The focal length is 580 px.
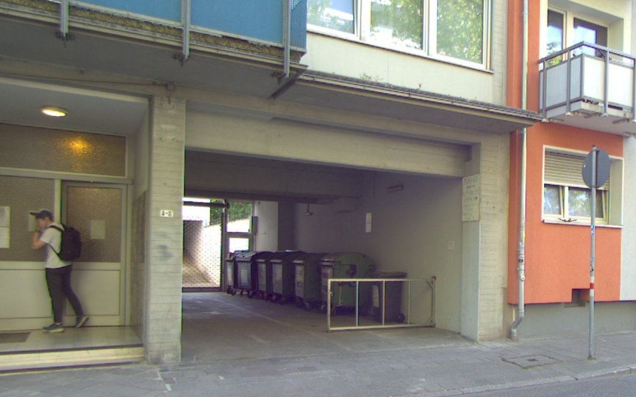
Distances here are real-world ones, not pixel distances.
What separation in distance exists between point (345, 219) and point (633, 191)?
723 cm

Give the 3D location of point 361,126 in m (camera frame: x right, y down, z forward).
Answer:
(0.72, -1.11, 9.42)

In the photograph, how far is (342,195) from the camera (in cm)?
1505

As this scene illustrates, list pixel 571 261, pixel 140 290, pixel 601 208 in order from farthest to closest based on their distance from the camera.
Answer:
pixel 601 208
pixel 571 261
pixel 140 290

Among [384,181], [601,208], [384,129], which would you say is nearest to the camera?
[384,129]

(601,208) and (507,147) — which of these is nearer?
(507,147)

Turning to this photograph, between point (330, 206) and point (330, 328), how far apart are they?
577 centimetres

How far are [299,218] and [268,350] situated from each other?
10.6 metres

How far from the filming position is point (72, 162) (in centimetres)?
998

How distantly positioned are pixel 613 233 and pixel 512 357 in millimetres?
4321

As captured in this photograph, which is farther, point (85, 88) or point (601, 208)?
point (601, 208)

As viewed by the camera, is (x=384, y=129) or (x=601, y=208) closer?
(x=384, y=129)

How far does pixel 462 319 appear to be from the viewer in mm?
9915

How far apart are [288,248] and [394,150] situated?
8209 millimetres

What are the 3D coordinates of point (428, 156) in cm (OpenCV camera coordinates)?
(197, -72, 1013)

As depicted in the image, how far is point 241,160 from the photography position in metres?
13.7

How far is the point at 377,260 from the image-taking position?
535 inches

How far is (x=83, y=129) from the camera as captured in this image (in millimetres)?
10081

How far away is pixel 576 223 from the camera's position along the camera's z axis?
34.0 feet

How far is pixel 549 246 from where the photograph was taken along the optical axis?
10.1 metres

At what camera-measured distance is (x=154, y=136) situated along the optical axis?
7.97m

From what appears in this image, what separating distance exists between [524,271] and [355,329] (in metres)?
3.24

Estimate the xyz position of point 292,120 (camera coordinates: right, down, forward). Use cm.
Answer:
(-36, -115, 926)
